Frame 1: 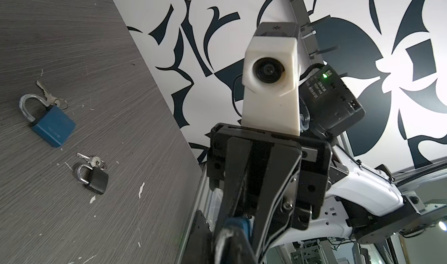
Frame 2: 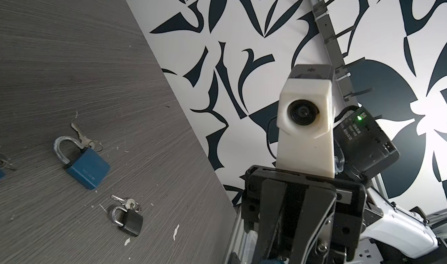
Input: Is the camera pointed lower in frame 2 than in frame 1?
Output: no
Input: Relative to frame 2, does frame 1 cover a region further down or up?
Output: down
